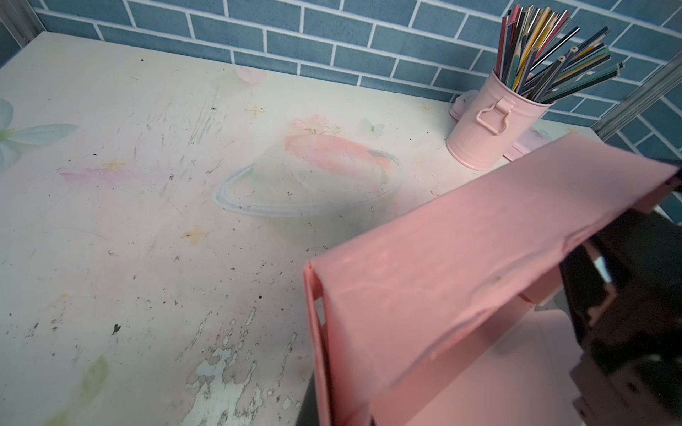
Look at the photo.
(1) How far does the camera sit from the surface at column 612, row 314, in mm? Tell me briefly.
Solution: The distance from the camera to the surface at column 612, row 314 is 80 millimetres.
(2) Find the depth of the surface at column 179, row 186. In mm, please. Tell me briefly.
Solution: The estimated depth of the surface at column 179, row 186 from the camera is 291 millimetres.
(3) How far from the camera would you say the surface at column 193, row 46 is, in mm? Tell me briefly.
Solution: From the lens, the surface at column 193, row 46 is about 441 millimetres away.
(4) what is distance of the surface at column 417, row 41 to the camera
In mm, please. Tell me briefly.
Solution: Measured from the camera, the surface at column 417, row 41 is 447 millimetres away.
